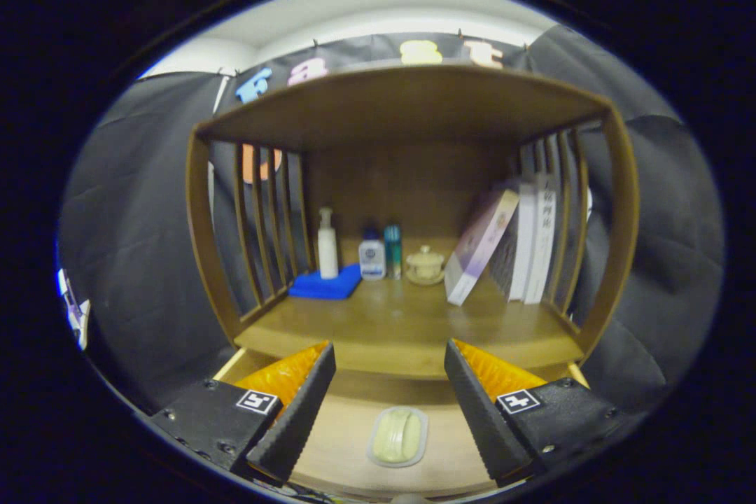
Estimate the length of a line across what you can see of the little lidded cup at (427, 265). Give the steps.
True size ≈ 8.3 cm
Edges: (405, 263), (443, 267)
Size in the image = √((443 − 405)² + (267 − 263)²) = 38 px
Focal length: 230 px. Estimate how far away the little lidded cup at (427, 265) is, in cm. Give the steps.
Distance from the camera = focal length × true size ÷ size in the image = 230 × 8.3 ÷ 38 = 50.2 cm
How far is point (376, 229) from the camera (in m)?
0.534
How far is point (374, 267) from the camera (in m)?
0.528
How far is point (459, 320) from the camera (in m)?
0.340
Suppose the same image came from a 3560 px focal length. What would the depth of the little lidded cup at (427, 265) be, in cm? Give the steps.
Distance from the camera = focal length × true size ÷ size in the image = 3560 × 8.3 ÷ 38 = 777.6 cm
